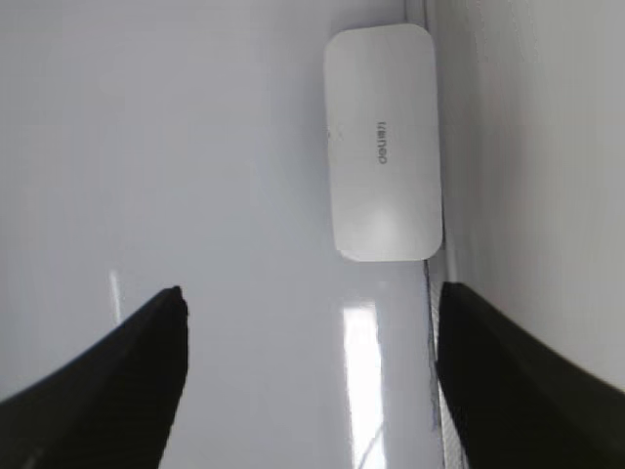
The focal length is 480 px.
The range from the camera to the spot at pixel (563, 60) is 28.2 centimeters.
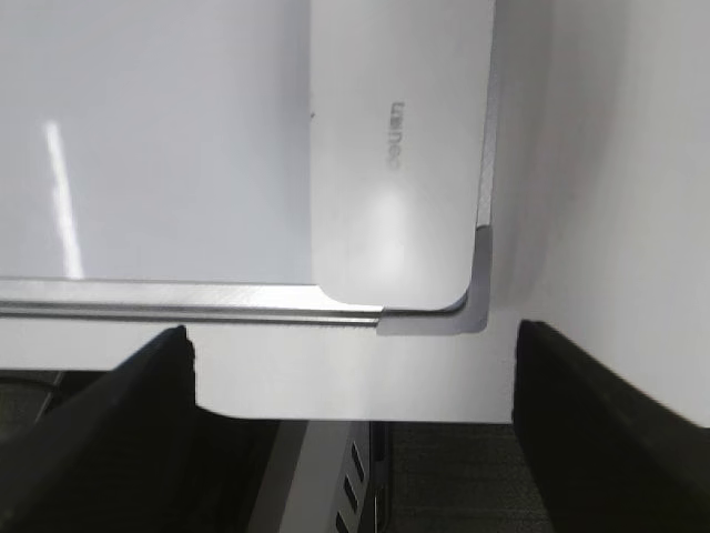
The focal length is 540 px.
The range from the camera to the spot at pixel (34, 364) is 28.1 centimeters.
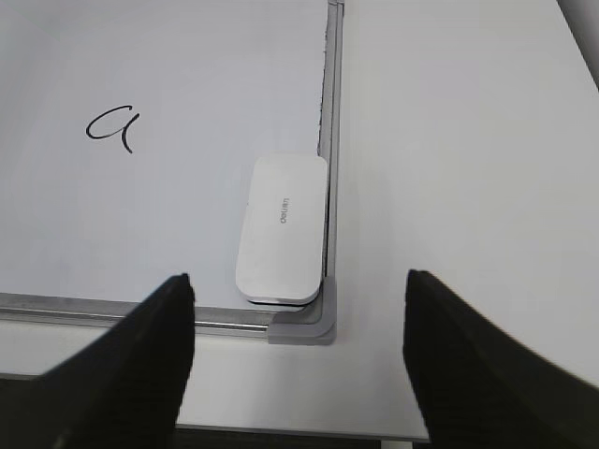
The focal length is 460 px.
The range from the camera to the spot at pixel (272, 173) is 39.2 centimeters.
